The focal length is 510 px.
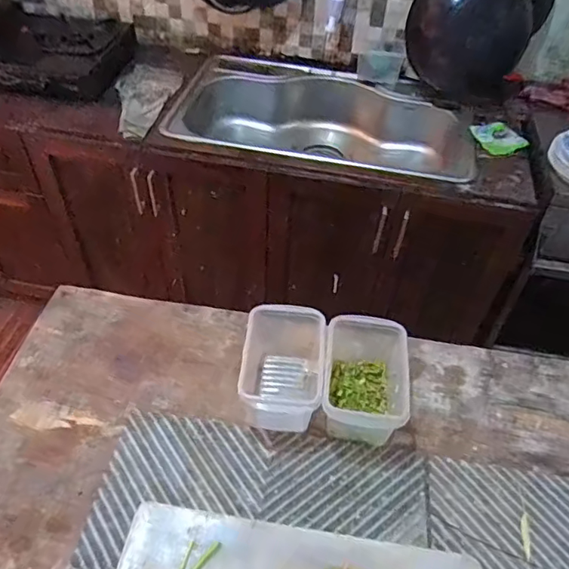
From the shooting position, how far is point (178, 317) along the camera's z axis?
82.4cm

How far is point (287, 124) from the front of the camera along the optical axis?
1679 millimetres

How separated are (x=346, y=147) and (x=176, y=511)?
133.9cm

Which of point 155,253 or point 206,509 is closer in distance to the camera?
point 206,509

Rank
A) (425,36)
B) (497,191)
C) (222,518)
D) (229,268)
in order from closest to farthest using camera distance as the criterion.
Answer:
(222,518), (497,191), (425,36), (229,268)

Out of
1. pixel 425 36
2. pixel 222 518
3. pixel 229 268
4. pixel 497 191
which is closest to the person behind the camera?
pixel 222 518

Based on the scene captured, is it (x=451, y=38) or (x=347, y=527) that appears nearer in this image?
(x=347, y=527)

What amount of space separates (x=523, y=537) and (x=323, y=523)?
0.767 ft

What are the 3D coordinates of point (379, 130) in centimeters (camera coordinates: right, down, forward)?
(30.5, -49.0, 163.9)

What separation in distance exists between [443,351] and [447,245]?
60.8 cm

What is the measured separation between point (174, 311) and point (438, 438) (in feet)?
1.45

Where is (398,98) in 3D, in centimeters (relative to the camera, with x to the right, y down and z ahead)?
(35.1, -57.1, 157.5)

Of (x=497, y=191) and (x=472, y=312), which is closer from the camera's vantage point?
(x=497, y=191)

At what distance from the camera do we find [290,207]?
139.3 centimetres

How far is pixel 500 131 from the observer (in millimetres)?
1395

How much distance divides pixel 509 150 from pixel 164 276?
1.06 meters

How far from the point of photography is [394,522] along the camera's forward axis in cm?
61.4

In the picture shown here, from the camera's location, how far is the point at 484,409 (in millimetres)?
725

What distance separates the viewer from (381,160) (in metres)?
1.68

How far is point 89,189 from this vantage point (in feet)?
4.82

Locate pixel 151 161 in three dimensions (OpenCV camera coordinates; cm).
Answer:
(-35.2, -32.4, 135.7)

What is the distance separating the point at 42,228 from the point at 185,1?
85.7cm

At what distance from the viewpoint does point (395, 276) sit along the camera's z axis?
1.45 meters
